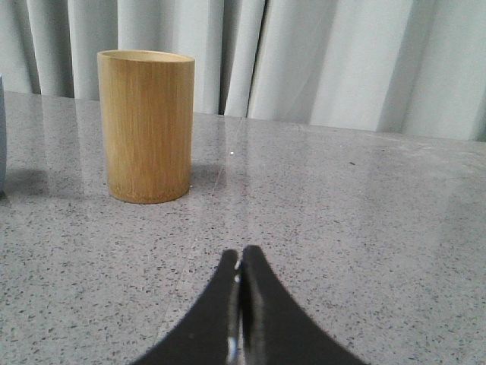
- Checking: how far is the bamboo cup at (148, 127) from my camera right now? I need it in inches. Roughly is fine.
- Approx. 12 in.
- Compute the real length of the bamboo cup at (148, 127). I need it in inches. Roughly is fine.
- Approx. 6 in.
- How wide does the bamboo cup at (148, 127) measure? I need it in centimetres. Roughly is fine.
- Approx. 8 cm.
